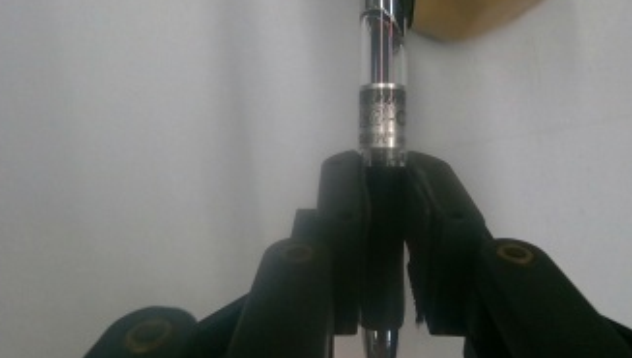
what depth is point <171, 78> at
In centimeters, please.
17.7 cm
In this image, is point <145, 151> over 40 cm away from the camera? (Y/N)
N
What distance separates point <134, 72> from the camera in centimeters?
17.5 cm
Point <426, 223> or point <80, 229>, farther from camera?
Point <80, 229>
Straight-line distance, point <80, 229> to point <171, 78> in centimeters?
6.9 cm
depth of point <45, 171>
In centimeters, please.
16.9 cm
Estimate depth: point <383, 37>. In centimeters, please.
8.7 cm
